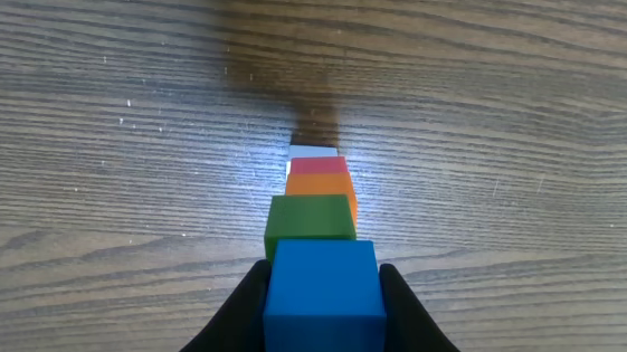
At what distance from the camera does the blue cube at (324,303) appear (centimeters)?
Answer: Around 7.7 centimeters.
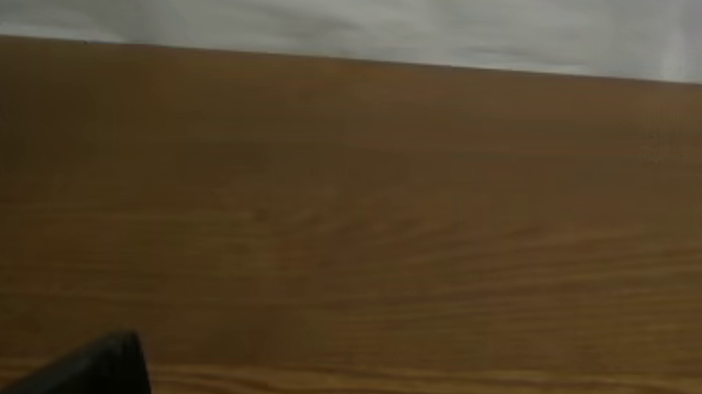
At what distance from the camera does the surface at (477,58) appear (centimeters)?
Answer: Around 62.7 centimeters.
